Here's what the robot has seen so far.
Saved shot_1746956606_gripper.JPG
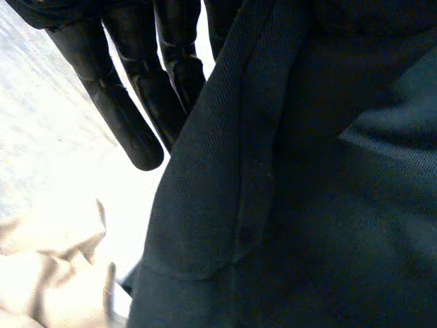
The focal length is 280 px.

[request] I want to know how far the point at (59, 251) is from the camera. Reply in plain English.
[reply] The point at (59, 251) appears at a camera distance of 28.6 cm.
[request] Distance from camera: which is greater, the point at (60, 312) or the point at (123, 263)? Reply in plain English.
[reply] Checking the point at (60, 312) against the point at (123, 263), the farther from the camera turns out to be the point at (123, 263).
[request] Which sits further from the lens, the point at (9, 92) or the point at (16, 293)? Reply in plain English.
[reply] For the point at (16, 293) versus the point at (9, 92), the deeper object is the point at (9, 92).
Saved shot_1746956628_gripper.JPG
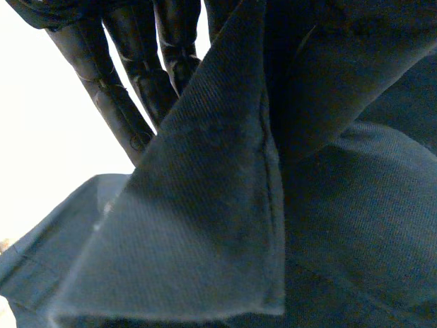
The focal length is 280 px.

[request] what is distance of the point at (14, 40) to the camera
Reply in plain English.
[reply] The camera depth at the point at (14, 40) is 53.3 cm.
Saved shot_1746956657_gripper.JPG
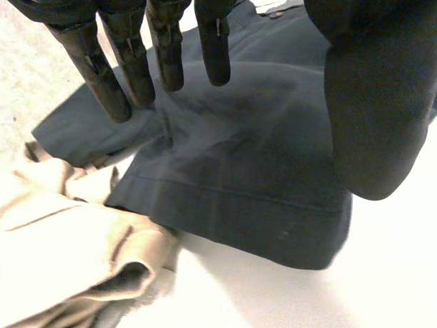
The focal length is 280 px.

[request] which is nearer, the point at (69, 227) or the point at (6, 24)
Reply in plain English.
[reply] Between the point at (69, 227) and the point at (6, 24), the one closer to the camera is the point at (69, 227).
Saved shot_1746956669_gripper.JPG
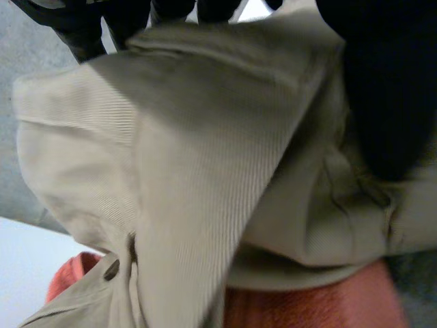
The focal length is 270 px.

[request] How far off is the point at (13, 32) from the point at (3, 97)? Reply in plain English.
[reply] The estimated distance from the point at (13, 32) to the point at (3, 97) is 9.0 cm.
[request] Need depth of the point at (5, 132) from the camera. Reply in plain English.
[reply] Measured from the camera, the point at (5, 132) is 39.0 cm away.
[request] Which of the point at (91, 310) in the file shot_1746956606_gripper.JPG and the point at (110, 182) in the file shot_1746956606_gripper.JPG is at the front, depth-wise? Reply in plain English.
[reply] Of the point at (91, 310) in the file shot_1746956606_gripper.JPG and the point at (110, 182) in the file shot_1746956606_gripper.JPG, the camera is closer to the point at (91, 310) in the file shot_1746956606_gripper.JPG.
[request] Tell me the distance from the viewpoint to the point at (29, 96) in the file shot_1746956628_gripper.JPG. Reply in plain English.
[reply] The camera depth at the point at (29, 96) in the file shot_1746956628_gripper.JPG is 55.3 cm.
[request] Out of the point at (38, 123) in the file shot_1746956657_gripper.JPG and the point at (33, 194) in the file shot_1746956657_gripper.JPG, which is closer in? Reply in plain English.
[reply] Between the point at (38, 123) in the file shot_1746956657_gripper.JPG and the point at (33, 194) in the file shot_1746956657_gripper.JPG, the one more in the foreground is the point at (33, 194) in the file shot_1746956657_gripper.JPG.
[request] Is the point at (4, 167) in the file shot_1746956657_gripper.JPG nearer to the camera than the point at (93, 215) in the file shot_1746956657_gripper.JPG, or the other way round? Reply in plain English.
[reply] The nearer to the camera, of the point at (93, 215) in the file shot_1746956657_gripper.JPG and the point at (4, 167) in the file shot_1746956657_gripper.JPG, is the point at (93, 215) in the file shot_1746956657_gripper.JPG.
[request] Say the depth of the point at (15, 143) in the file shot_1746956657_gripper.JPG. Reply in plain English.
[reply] The picture puts the point at (15, 143) in the file shot_1746956657_gripper.JPG at a depth of 56.6 cm.
